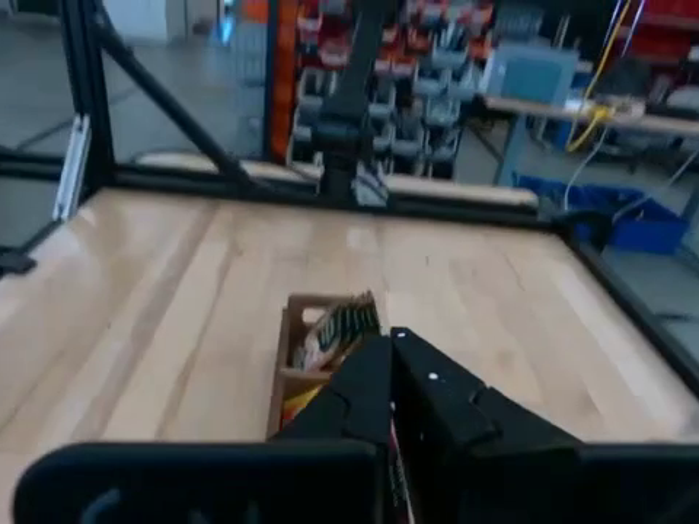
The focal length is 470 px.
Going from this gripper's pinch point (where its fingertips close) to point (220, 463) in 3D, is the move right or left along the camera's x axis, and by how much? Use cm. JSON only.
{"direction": "left", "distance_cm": 1.9}

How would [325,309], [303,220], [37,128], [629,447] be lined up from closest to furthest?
[629,447] → [325,309] → [303,220] → [37,128]

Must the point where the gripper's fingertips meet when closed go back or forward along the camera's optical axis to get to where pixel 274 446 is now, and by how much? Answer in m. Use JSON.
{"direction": "back", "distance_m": 0.073}

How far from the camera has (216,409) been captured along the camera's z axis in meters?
0.388

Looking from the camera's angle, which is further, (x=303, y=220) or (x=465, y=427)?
(x=303, y=220)

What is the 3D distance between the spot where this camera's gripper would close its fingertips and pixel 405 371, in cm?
2.5

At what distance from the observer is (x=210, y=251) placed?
1.959 ft

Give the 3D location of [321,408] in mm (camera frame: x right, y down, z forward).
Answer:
(-4, 21, 68)

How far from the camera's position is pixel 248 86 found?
2.660 m

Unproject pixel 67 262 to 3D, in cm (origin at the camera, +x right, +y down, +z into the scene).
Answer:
(-32.4, 0.1, 53.6)

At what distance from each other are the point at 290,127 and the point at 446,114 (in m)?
0.819

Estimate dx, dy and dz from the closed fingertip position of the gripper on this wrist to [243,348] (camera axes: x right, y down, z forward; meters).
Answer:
(-0.111, 0.064, 0.344)

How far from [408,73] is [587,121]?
0.836m

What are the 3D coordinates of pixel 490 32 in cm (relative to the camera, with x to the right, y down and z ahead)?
(61.5, -100.6, 208.4)

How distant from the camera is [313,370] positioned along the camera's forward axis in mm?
376

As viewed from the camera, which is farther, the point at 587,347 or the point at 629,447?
the point at 587,347

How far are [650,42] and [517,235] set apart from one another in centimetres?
376.5

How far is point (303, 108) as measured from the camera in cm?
224.8

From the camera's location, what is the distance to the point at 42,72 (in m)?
3.842

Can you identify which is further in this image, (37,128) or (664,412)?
(37,128)

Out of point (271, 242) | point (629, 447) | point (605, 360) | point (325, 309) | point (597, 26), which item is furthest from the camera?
point (597, 26)

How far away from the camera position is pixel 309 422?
63 millimetres

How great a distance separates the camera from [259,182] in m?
0.731

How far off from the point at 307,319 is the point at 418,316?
5.79 inches

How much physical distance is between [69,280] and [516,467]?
22.12 inches

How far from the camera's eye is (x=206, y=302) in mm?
508

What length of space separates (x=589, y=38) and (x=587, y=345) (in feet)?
13.853
